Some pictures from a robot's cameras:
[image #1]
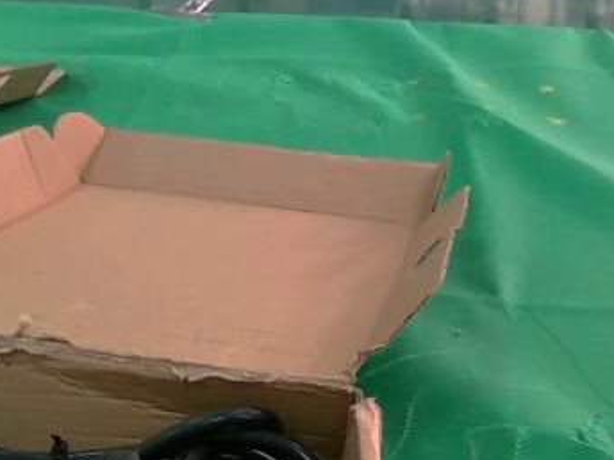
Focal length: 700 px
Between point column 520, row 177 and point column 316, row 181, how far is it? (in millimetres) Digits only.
134

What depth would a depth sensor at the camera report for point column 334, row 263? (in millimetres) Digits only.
367

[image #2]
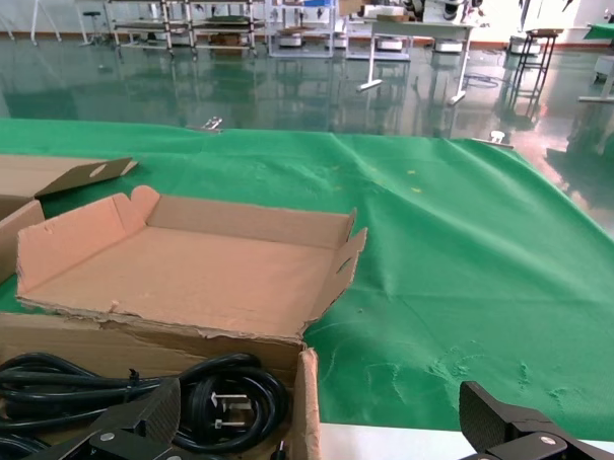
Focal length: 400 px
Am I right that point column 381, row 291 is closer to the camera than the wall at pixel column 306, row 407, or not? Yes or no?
No.

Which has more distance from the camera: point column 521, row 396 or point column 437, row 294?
point column 437, row 294

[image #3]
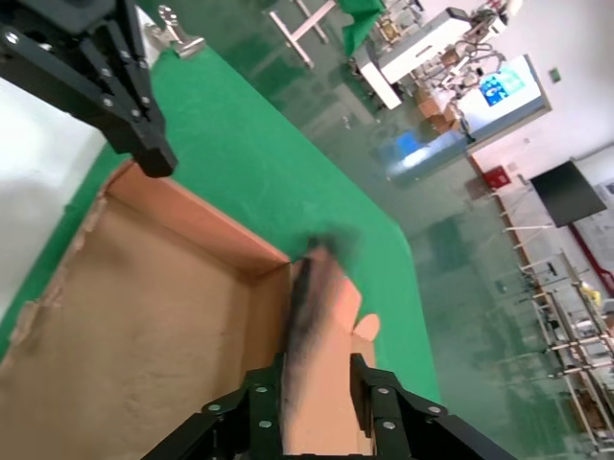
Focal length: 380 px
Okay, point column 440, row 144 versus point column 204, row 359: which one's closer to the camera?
point column 204, row 359

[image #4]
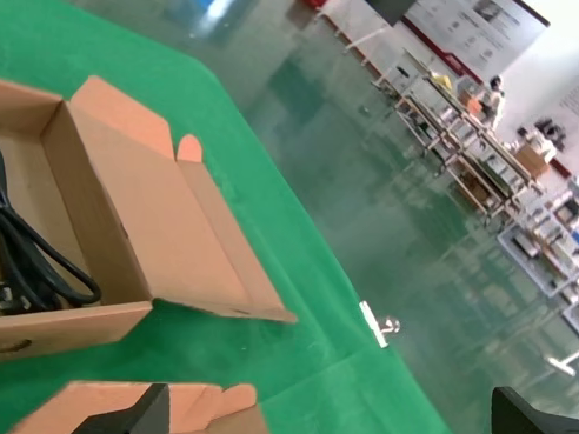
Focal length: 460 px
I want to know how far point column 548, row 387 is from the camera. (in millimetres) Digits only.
2803

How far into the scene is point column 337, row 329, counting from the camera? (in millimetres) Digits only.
583

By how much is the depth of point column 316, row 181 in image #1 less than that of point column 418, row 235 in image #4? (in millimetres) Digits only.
3018

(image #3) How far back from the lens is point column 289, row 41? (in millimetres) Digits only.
3676

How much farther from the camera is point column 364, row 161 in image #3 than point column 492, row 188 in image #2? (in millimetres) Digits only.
3282

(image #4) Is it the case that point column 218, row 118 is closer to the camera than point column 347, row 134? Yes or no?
Yes.

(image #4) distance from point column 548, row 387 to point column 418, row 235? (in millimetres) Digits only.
1312

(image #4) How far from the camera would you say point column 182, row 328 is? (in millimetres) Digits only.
433

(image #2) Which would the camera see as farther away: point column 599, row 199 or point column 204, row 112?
point column 204, row 112

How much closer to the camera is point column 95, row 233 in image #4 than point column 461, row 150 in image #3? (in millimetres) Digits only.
6401

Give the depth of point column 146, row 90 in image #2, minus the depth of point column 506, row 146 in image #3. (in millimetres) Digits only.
-2688

